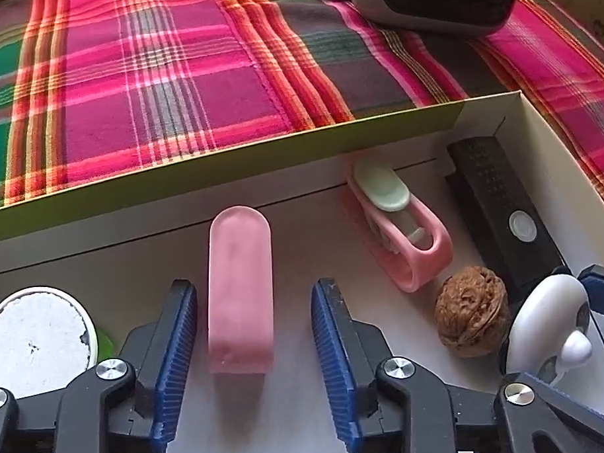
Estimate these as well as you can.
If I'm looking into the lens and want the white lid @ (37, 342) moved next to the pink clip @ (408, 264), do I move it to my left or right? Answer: left
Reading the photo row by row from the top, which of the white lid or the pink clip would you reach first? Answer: the pink clip
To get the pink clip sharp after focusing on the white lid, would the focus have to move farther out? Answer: yes
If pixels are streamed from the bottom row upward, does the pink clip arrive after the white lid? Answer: yes
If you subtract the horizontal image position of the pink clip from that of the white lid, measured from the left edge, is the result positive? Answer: no
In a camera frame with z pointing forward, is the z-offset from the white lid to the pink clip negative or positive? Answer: positive
